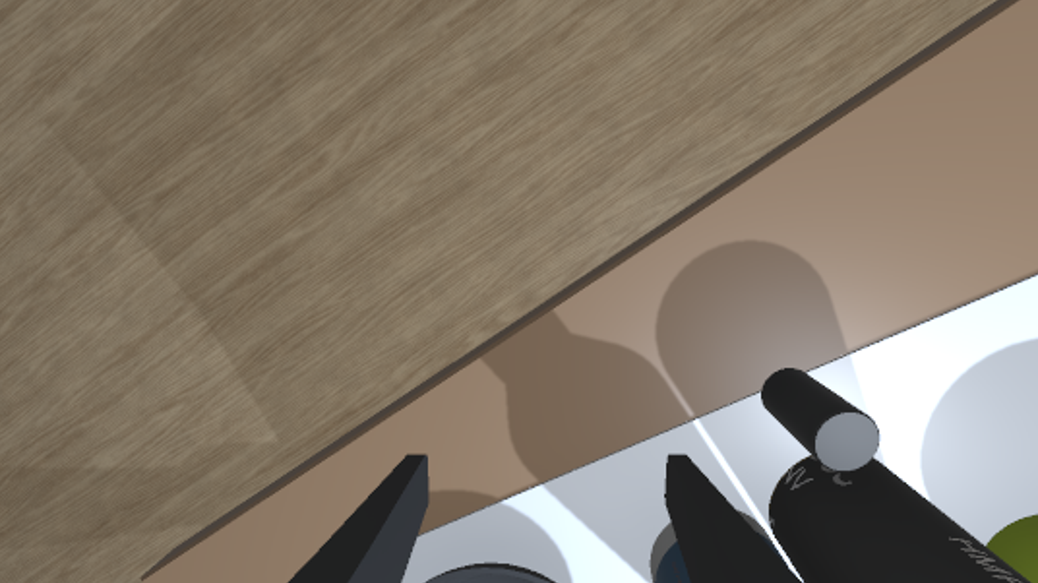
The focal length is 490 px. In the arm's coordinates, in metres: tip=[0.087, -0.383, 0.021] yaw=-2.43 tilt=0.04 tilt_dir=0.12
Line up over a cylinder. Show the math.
Cylinder: at (822, 419)
Going straight down, the gripper lands at: (554, 366)
Error right in the image ≈ 0.106 m
Error up in the image ≈ -0.003 m
Image right, in the arm's axes = (cos(yaw), sin(yaw)) = (cos(-2.43), sin(-2.43)) = (-0.757, -0.653)
Image up, in the arm's axes = (-sin(yaw), cos(yaw)) = (0.653, -0.757)
Move = error right × image right + error up × image up = 0.106 × (-0.757, -0.653) + (-0.003) × (0.653, -0.757) = (-0.082, -0.067) m
Goal = tip + move = (0.087, -0.383) + (-0.082, -0.067) = (0.005, -0.450) m
Distance to move = √((-0.082)² + (-0.067)²) = 0.106 m
Lined up already (within 0.02 m)? 0.106 ≥ 0.02, so no
